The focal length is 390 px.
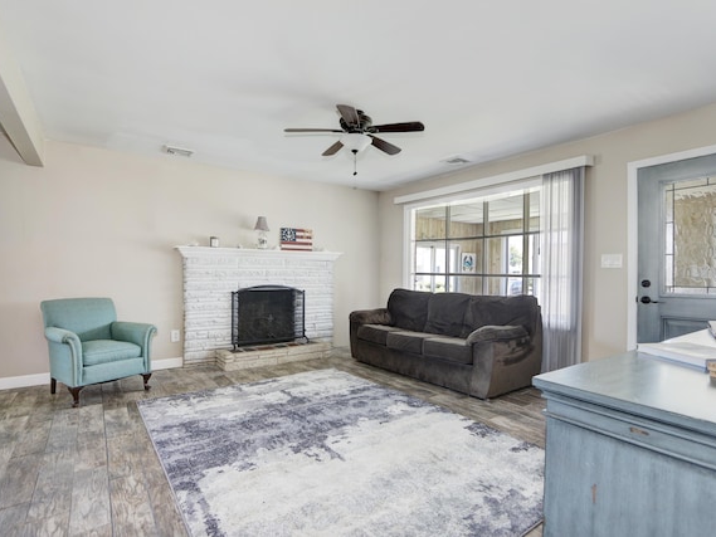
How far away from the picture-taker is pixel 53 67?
103 inches

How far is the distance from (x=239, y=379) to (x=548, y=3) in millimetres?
4003

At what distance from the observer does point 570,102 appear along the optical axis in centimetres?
314

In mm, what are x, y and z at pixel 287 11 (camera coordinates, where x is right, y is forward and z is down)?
(-375, 2077, -1357)

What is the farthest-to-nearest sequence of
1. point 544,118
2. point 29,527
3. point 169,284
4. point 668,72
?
1. point 169,284
2. point 544,118
3. point 668,72
4. point 29,527

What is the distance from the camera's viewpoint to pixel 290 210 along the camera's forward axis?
5622mm

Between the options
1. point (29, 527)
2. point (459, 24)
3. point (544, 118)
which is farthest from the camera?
point (544, 118)

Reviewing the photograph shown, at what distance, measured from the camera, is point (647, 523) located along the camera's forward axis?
85 centimetres

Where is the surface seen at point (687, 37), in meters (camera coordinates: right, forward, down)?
(1.87, 2.28, -1.31)

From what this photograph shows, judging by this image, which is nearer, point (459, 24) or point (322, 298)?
point (459, 24)

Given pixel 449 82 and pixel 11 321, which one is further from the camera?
pixel 11 321

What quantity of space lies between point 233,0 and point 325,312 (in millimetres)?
4339

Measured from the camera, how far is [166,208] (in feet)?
15.3

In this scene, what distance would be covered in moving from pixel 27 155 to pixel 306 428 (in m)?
3.59

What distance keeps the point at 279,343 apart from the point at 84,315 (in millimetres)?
2282

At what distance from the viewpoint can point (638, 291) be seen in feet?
11.8

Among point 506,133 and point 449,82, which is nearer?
point 449,82

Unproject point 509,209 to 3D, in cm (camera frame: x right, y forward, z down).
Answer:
(191, 507, -75)

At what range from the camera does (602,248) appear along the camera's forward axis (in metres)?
3.83

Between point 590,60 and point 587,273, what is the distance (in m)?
2.12

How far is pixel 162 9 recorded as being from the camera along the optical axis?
80.5 inches

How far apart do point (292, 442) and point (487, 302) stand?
264 cm

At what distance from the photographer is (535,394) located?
149 inches
